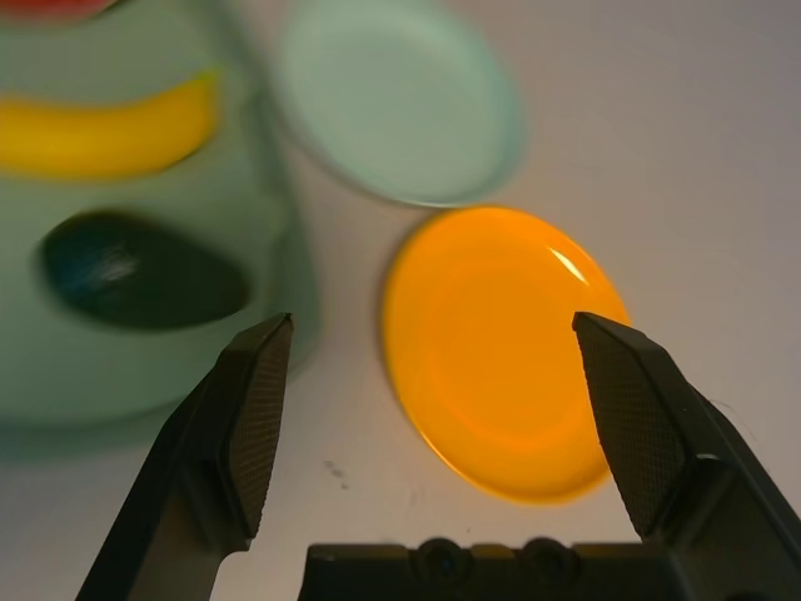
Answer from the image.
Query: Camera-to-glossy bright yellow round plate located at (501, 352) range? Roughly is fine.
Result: 13in
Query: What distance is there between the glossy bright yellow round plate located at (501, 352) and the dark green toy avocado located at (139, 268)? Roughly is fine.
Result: 9in
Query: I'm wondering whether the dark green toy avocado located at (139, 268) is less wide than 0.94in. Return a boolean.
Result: False
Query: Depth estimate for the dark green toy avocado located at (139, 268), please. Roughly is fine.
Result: 10in
